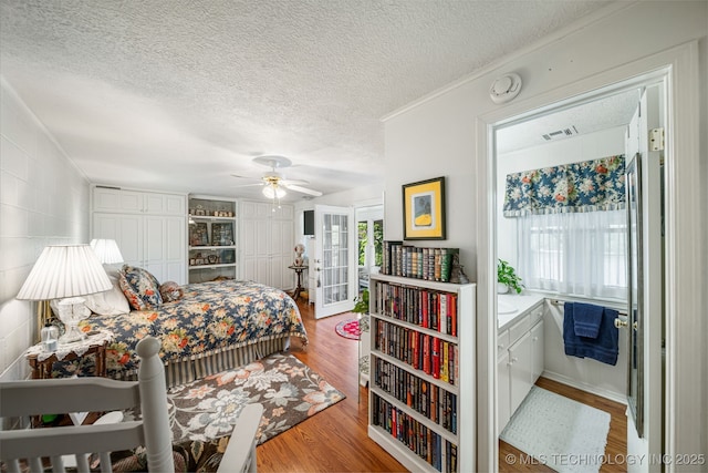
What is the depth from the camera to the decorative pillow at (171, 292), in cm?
297.6
